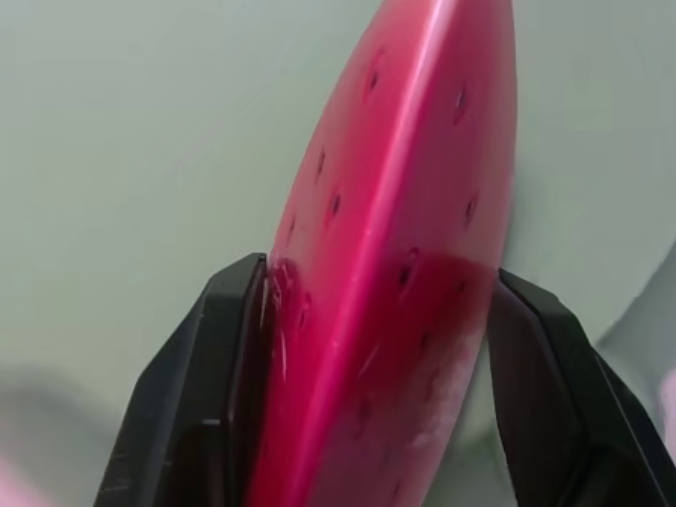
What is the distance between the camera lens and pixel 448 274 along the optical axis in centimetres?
9.6

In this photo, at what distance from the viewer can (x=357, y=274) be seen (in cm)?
7.6

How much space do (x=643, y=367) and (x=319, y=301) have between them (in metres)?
0.10

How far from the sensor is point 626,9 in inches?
5.46

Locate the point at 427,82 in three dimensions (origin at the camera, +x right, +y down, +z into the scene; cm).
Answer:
(1.1, -2.1, 7.5)

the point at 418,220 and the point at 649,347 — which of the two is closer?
the point at 418,220

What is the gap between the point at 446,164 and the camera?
0.08 metres

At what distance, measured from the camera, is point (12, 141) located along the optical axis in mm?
145

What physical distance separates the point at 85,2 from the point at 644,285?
151mm

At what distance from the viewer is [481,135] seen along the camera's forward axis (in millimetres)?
89

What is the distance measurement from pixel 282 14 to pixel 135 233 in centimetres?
6.4

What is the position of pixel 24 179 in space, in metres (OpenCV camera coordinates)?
(-0.078, -0.018, 0.145)

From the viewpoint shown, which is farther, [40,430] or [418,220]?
[40,430]

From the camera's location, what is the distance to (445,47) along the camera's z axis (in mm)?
75

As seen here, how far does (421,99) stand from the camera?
75 mm

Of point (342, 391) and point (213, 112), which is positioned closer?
point (342, 391)

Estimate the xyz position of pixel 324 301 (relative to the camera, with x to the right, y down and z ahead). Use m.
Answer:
(-0.002, 0.007, 0.082)

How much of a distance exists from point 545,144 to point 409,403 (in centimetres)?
7.6

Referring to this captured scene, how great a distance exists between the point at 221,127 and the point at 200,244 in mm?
29

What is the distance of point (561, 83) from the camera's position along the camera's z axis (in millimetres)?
141
